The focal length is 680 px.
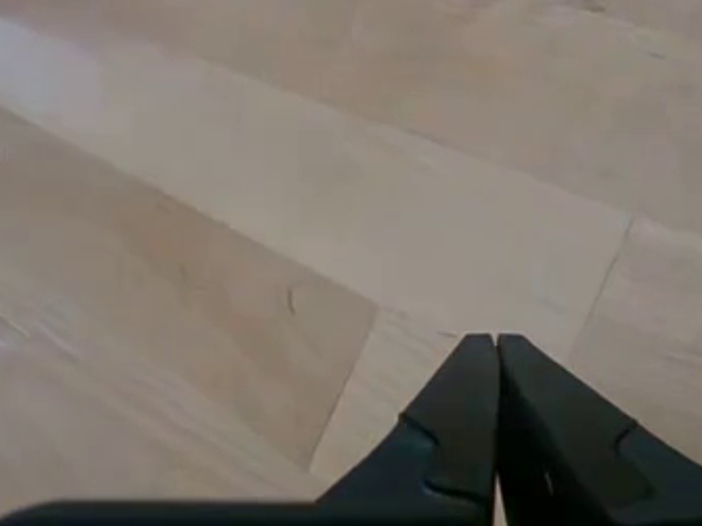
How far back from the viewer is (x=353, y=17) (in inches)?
8.17

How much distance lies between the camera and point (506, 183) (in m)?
0.169

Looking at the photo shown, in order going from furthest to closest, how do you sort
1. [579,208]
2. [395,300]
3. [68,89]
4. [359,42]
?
1. [68,89]
2. [359,42]
3. [395,300]
4. [579,208]

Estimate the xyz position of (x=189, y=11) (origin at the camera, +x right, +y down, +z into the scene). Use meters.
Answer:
(-0.057, -0.090, 0.247)

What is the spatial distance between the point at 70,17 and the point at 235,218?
0.135 meters

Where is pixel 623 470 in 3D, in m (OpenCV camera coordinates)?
(0.025, 0.019, 0.061)

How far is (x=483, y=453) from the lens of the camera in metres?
0.065

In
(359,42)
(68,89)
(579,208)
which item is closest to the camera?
(579,208)

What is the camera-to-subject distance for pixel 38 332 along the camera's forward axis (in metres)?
0.249

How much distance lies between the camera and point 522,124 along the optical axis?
170mm

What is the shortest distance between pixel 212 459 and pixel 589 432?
14.9cm

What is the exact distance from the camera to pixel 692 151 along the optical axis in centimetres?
14.6

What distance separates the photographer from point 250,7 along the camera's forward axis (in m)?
0.232

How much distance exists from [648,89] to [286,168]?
0.349 ft

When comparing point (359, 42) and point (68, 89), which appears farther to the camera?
point (68, 89)

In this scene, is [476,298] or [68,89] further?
[68,89]

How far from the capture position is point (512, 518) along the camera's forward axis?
88mm

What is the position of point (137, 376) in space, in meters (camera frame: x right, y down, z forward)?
(-0.065, 0.035, 0.220)

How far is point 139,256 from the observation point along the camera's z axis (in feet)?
0.760

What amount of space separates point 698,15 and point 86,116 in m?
0.213

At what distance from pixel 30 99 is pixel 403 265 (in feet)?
0.618

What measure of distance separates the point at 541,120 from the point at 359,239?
0.059 metres
